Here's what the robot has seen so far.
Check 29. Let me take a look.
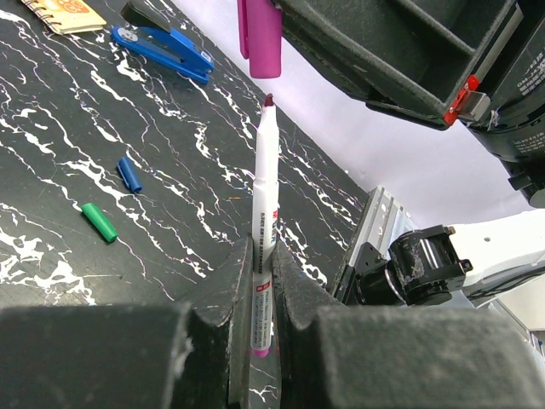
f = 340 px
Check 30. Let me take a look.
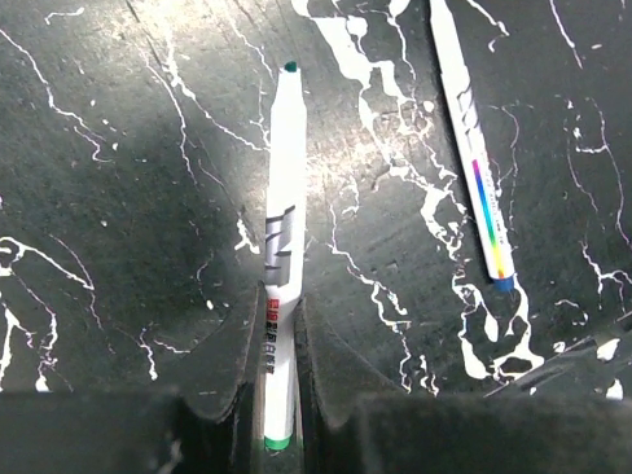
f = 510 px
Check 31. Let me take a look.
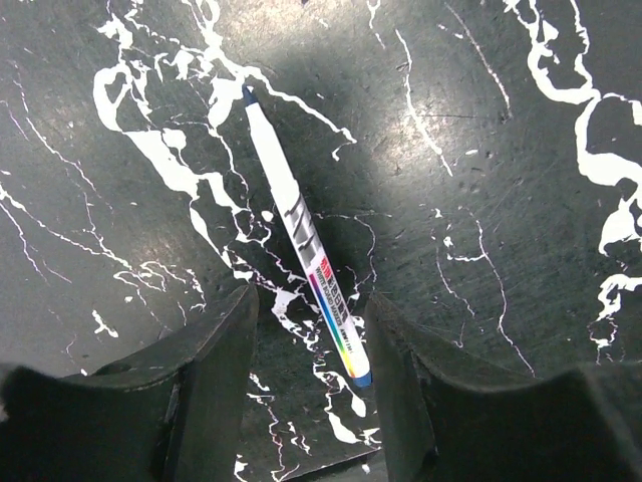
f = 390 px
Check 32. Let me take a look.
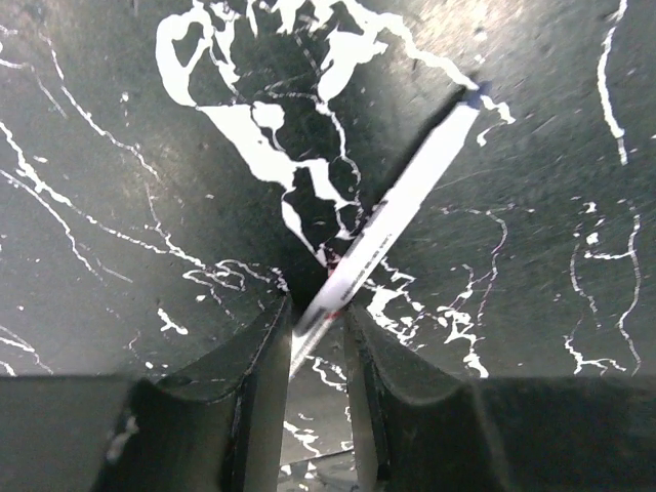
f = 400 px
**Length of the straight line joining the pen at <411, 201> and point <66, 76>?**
Approximately 3.8 inches.

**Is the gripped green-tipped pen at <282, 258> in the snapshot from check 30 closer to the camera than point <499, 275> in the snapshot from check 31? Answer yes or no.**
Yes.

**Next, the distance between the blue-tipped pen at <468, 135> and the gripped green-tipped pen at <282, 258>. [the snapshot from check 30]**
Approximately 4.4 inches.

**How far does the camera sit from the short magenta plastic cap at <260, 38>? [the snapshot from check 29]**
Approximately 4.2 inches.

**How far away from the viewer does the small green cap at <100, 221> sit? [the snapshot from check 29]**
Approximately 12.3 inches.

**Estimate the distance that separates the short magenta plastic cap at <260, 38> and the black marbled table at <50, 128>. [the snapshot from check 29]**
Approximately 13.0 inches.

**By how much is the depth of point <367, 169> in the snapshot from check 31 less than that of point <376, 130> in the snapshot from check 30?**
2.4 inches.

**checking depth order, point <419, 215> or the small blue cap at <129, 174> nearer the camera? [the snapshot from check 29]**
The small blue cap at <129, 174>.

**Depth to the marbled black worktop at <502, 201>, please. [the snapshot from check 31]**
Approximately 6.0 inches.

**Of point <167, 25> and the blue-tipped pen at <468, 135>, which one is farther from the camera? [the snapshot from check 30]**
The blue-tipped pen at <468, 135>.

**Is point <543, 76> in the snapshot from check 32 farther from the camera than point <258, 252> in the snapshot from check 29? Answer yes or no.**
No.

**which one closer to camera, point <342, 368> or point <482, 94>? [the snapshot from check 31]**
Point <482, 94>.

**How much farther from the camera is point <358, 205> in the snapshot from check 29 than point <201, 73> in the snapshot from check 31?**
19.5 inches.

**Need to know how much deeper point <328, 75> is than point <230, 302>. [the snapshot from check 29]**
Approximately 2.6 inches.

